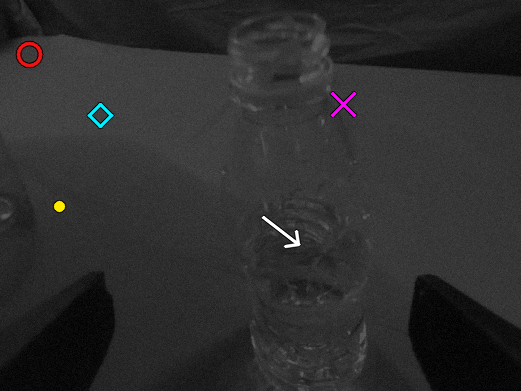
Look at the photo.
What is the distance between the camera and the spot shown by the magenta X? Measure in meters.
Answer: Depth: 0.425 meters.
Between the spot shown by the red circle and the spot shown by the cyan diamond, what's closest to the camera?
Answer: The closer one is the spot shown by the cyan diamond.
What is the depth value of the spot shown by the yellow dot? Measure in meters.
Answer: Around 0.353 meters.
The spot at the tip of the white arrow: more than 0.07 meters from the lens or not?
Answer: Yes
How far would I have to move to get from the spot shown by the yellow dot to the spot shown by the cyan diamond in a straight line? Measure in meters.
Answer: Roughly 0.158 meters in a straight line.
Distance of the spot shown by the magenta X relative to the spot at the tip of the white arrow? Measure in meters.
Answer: I get 0.319 meters.
